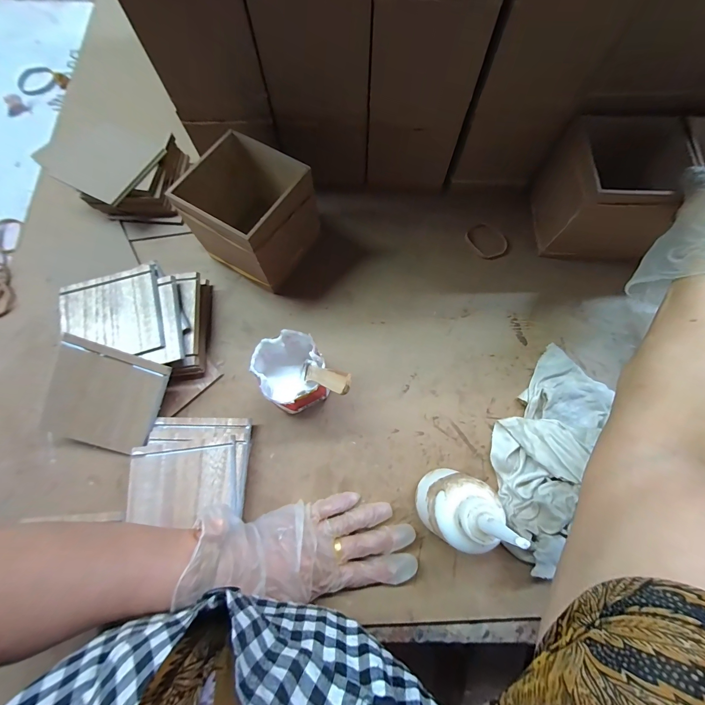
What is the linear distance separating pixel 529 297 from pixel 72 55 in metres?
0.89

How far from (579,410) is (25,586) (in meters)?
0.49

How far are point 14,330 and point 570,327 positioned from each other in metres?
0.69

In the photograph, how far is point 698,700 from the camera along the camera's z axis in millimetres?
121

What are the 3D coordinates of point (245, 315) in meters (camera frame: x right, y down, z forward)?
(-0.140, -0.048, 0.396)

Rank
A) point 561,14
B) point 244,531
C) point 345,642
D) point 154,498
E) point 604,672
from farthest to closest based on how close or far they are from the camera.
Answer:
point 561,14 > point 154,498 > point 244,531 > point 345,642 > point 604,672

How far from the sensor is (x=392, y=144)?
45.2cm

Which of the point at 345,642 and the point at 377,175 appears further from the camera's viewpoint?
the point at 377,175

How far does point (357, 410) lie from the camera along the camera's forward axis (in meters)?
0.35

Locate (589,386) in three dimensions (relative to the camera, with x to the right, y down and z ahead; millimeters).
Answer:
(266, 38, 339)

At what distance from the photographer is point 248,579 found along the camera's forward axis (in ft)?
0.81

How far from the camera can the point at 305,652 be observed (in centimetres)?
18.1

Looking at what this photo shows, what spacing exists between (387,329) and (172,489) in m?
0.29

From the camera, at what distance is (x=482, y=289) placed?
398mm

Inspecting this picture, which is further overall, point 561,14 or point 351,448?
point 561,14

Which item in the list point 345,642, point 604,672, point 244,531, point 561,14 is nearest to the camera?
point 604,672

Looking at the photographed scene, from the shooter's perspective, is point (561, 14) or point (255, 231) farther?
point (561, 14)

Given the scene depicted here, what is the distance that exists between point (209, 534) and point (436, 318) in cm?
33.0

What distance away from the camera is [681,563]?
153 mm

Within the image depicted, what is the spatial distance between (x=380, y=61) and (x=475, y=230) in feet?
0.80

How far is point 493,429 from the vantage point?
34.2 cm

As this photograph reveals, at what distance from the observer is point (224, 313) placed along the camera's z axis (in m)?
0.40

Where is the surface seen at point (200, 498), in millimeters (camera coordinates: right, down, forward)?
(-150, 145, 300)
